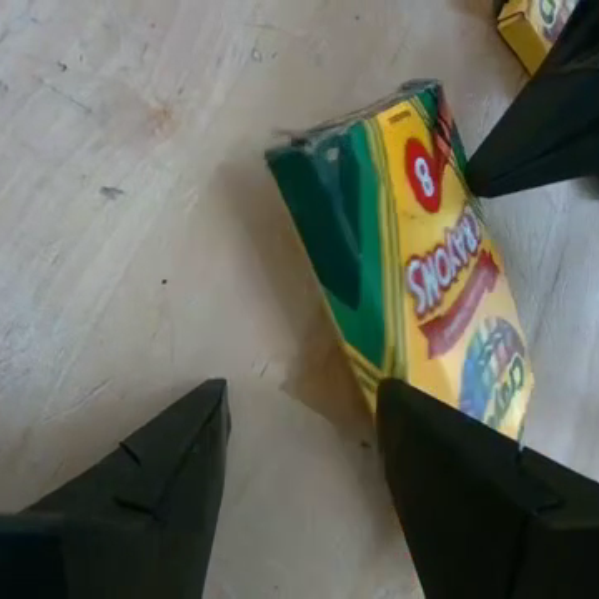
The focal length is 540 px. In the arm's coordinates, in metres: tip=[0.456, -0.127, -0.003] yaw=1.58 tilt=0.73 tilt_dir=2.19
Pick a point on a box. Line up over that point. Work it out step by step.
Box: at (401, 248)
Spot straight below the gripper: (286, 395)
Error right in the image ≈ 0.022 m
Error up in the image ≈ 0.032 m
Image right, in the arm's axes = (cos(yaw), sin(yaw)) = (cos(1.58), sin(1.58)) = (-0.009, 1.000)
Image up, in the arm's axes = (-sin(yaw), cos(yaw)) = (-1.000, -0.009)
Move = error right × image right + error up × image up = 0.022 × (-0.009, 1.000) + 0.032 × (-1.000, -0.009) = (-0.032, 0.022) m
New position = tip + move = (0.456, -0.127) + (-0.032, 0.022) = (0.424, -0.105) m
Length of the move = √((-0.032)² + 0.022²) = 0.039 m
Already lined up (within 0.02 m)? 0.039 ≥ 0.02, so no
